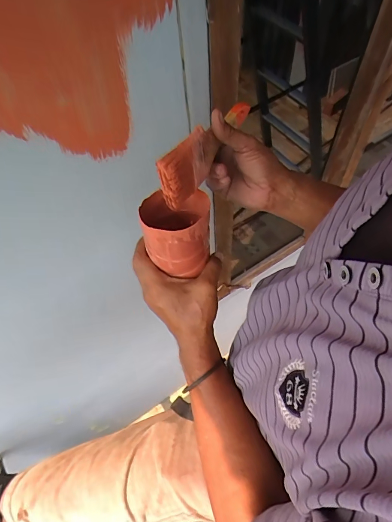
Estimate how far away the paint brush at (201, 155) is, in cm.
42.2
